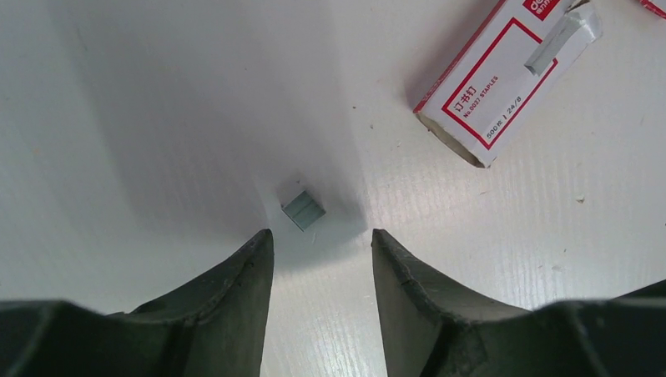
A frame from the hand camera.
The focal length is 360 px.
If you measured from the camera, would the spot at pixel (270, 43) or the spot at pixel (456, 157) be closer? The spot at pixel (270, 43)
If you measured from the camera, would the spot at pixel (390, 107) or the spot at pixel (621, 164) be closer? The spot at pixel (390, 107)
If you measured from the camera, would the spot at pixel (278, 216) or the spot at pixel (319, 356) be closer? The spot at pixel (278, 216)
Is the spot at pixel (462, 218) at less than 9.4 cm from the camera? No
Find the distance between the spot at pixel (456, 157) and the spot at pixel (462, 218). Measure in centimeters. About 3.0 cm
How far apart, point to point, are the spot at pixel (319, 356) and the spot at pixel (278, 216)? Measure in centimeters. About 7.7 cm
